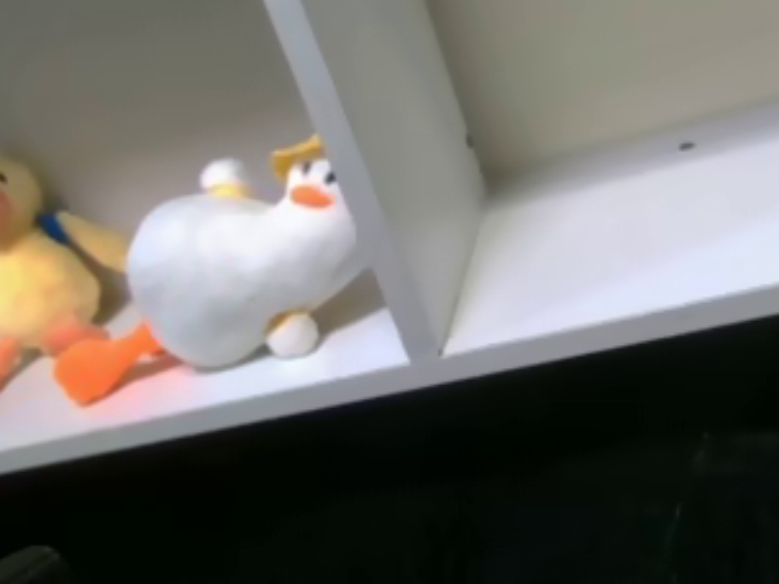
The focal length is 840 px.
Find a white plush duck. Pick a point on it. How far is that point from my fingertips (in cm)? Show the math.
Where the fingertips would meet: at (477, 573), depth ~ 9.9 cm
White plush duck: at (242, 259), depth ~ 34.2 cm
Forward = object depth - fingertip depth = 34.2 - 9.9 = 24.3 cm
Right of the fingertips ~ -9.5 cm
Down from the fingertips ~ -5.3 cm
Total distance = sqrt(forward**2 + right**2 + down**2) = sqrt(24.3**2 + (-9.5)**2 + (-5.3)**2) = 26.6 cm
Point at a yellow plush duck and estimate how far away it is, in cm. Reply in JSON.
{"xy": [26, 277], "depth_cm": 44.6}
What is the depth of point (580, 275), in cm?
34.5
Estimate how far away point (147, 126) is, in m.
0.463
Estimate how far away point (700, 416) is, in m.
0.385
